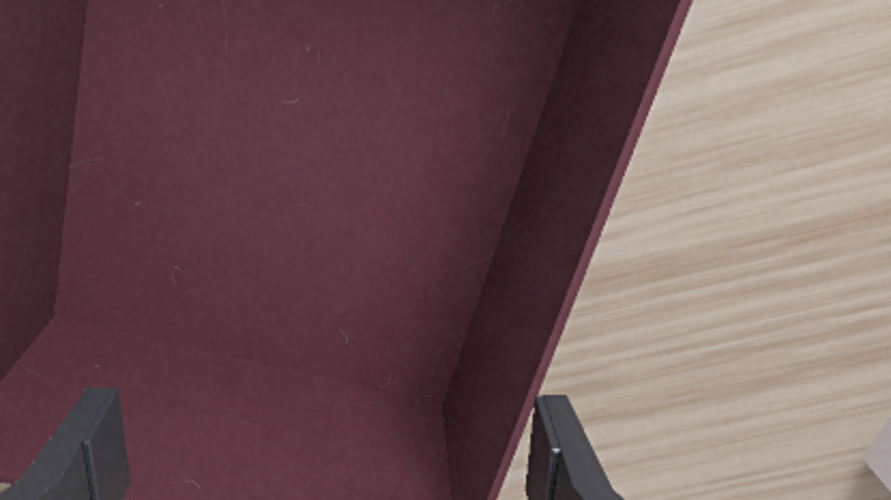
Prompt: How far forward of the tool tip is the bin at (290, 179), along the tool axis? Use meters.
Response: approx. 0.120 meters

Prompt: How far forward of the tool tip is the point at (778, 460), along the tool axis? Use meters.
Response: approx. 0.121 meters

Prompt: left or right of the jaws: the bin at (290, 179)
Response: left

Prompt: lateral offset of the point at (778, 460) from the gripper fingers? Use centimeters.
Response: right by 16.5 centimeters

